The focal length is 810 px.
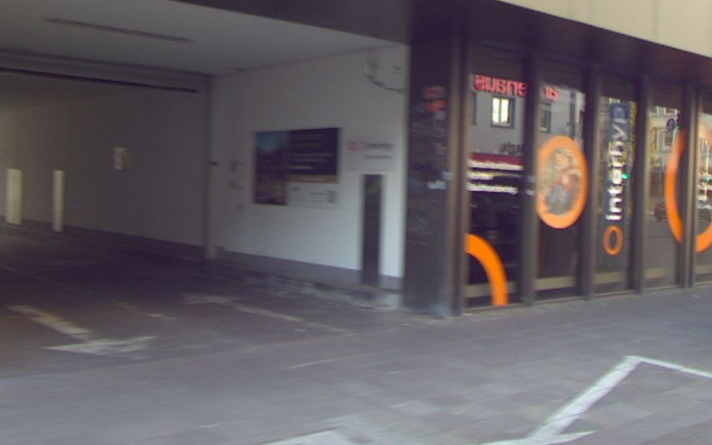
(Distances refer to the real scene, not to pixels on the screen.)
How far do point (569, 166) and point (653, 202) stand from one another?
3.02 m

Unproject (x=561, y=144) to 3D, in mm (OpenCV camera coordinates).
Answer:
(2557, -944, 10048)

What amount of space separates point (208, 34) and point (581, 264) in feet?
17.8

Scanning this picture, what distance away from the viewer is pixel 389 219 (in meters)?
9.52

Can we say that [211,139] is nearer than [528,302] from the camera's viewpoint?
No

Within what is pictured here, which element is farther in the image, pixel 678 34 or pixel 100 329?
pixel 678 34

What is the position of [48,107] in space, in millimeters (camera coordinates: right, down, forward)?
(-6927, -2503, 18344)

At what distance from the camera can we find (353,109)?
395 inches

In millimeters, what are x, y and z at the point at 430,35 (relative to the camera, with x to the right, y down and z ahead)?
(812, -1963, 8796)

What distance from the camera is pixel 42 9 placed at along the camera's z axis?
8.16m

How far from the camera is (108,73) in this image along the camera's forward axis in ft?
37.2

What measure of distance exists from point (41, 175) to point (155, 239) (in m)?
5.97

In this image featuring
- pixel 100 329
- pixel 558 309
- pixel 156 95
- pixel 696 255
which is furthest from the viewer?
pixel 156 95

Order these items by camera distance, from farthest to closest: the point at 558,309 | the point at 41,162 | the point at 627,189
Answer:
the point at 41,162
the point at 627,189
the point at 558,309

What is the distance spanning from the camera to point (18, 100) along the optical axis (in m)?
18.7

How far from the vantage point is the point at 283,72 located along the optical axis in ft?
36.7

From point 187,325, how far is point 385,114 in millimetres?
3403

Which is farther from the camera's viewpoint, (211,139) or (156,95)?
(156,95)

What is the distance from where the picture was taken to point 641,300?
10.4 meters

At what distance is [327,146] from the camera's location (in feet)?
34.2

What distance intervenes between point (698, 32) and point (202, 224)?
7.72 meters

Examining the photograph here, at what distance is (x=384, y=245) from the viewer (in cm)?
952

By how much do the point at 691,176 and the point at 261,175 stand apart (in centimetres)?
641
